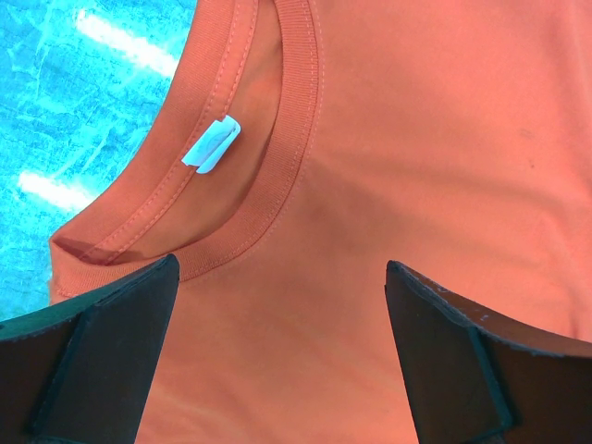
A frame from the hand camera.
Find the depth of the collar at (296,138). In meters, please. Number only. 0.199
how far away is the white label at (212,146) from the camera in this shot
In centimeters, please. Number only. 17.6
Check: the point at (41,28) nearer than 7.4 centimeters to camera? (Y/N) N
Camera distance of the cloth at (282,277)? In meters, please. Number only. 0.219
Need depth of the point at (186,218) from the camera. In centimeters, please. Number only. 19.5
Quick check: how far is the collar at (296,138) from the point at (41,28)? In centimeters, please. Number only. 12.6
